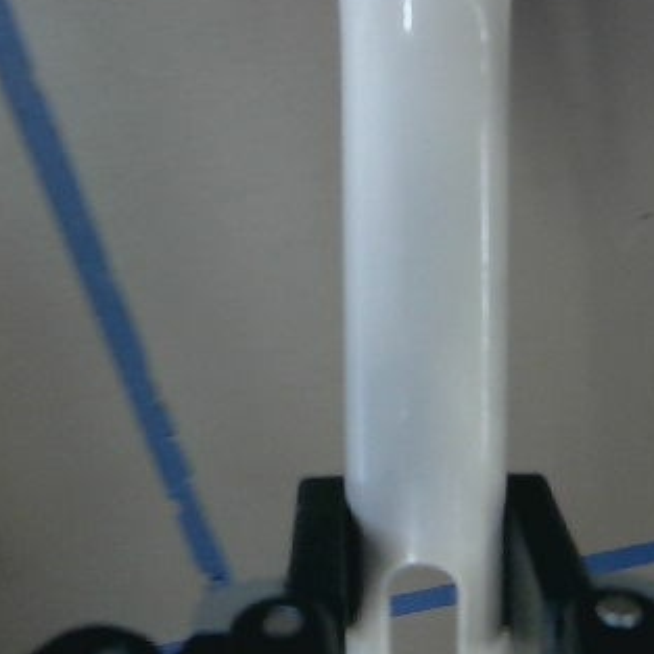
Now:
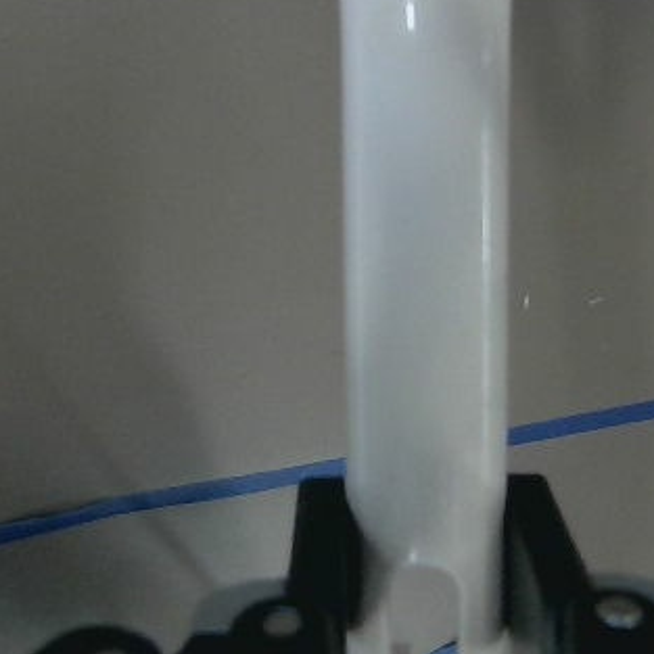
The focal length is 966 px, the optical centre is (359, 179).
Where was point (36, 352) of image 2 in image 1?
out of view
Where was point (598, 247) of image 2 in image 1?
out of view
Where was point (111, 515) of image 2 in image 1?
out of view
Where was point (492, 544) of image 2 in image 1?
moved
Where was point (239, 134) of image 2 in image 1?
out of view
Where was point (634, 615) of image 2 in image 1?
on the gripper
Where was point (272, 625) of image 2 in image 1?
on the gripper
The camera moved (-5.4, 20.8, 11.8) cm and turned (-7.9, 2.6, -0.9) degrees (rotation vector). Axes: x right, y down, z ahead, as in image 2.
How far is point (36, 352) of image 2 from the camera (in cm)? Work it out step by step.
In image 1: out of view, so can't triangulate
Estimated depth ~ 32.1 cm
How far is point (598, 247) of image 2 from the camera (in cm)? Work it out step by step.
In image 1: out of view, so can't triangulate
Estimated depth ~ 31.7 cm
